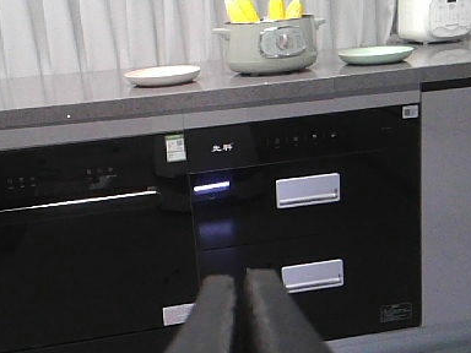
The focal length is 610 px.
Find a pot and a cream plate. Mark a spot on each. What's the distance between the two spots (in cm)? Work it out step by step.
Pot: at (268, 45), depth ≈ 148.3 cm
Cream plate: at (164, 75), depth ≈ 151.7 cm
Offset across the image ≈ 26.4 cm
Depth offset = 151.7 − 148.3 = 3.4 cm
Distance = √(offset across the image² + depth offset²) = √(26.4² + 3.4²) = 26.6 cm
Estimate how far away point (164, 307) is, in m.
1.532
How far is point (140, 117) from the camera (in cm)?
139.8
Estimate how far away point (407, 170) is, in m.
1.540
